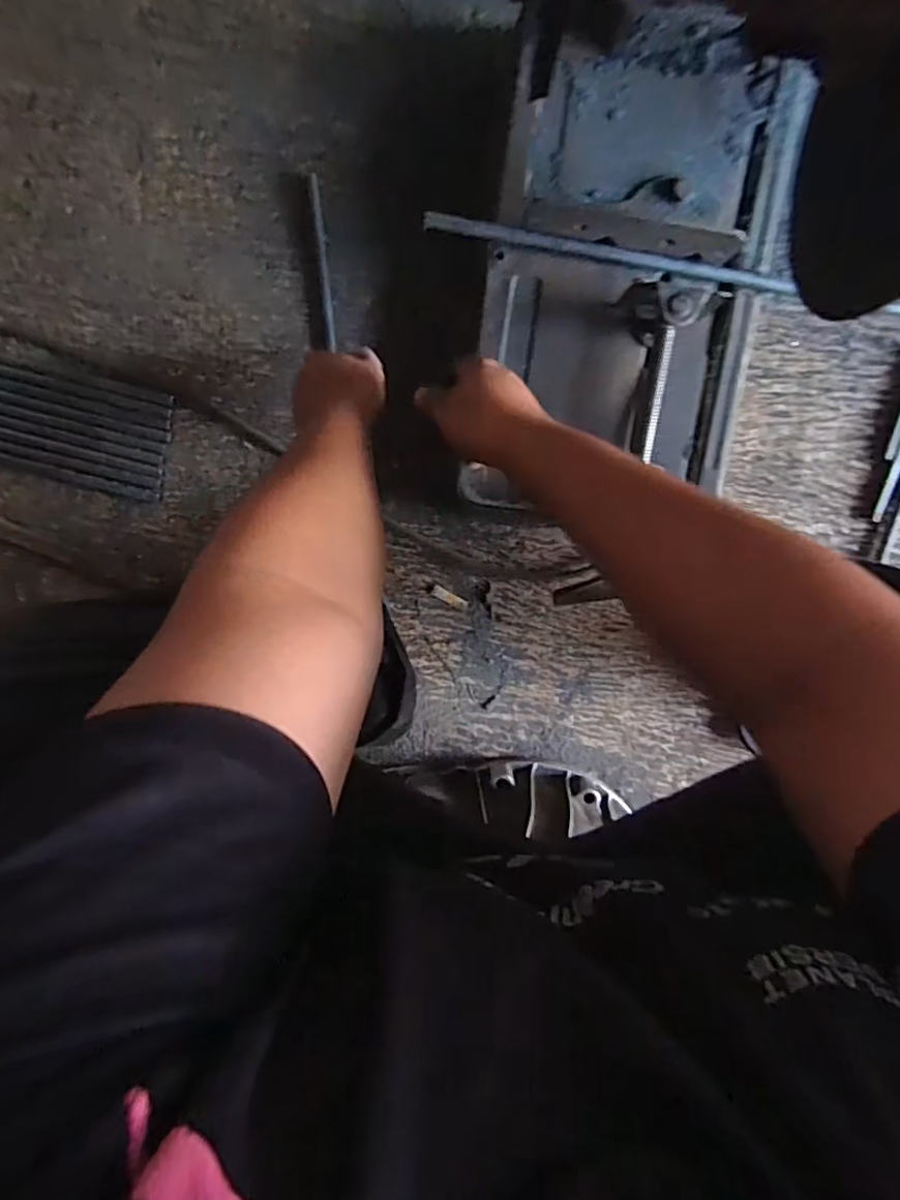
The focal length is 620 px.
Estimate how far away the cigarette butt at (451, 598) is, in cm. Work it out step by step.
Edge pixels: (431, 589), (467, 609)
True span ≈ 4.5 cm
Apparent span = √((467 − 431)² + (609 − 589)²) = 41 px
Distance = focal length × true span / apparent span = 620 × 4.5 / 41 = 68.0 cm
